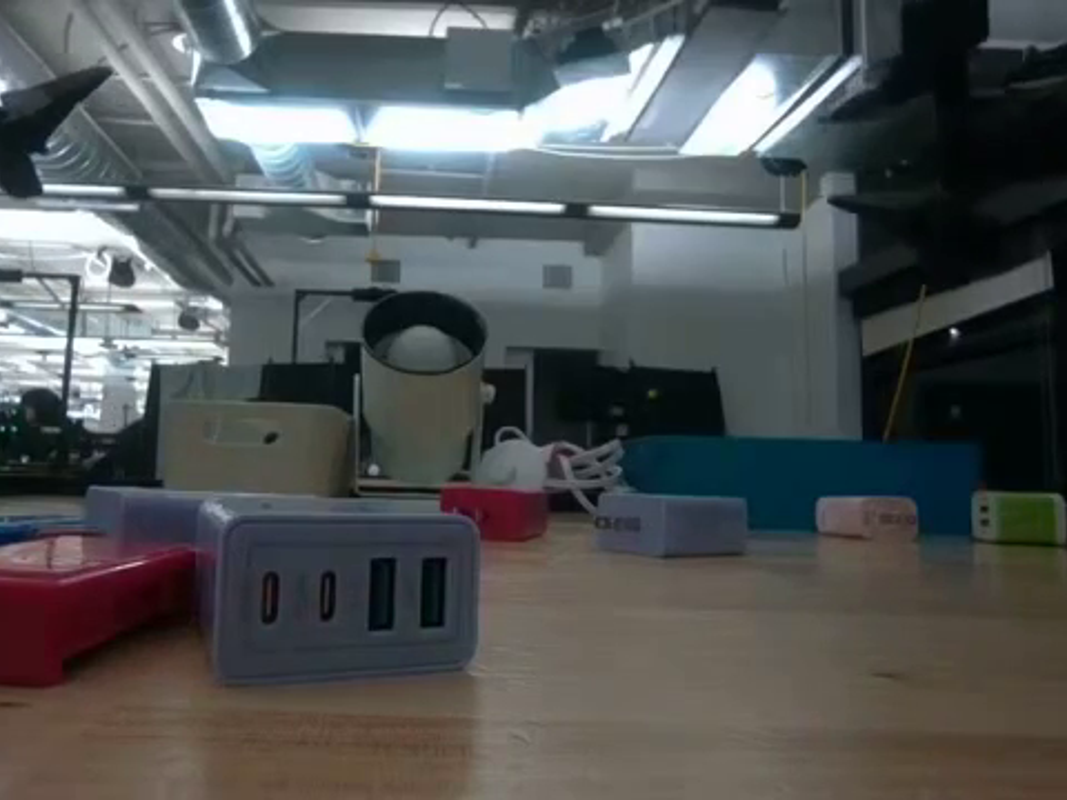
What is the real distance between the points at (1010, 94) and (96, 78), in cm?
57.7
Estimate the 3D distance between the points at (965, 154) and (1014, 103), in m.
0.034
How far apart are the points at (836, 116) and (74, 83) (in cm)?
52.9
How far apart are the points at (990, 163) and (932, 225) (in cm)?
5.8
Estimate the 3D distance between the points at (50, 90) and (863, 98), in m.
0.545
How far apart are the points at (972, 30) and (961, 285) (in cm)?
15.6
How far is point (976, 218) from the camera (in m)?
0.482
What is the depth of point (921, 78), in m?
0.455
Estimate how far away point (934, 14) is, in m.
0.428
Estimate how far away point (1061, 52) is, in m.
0.451
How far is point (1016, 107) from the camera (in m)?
0.422
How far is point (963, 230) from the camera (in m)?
0.480
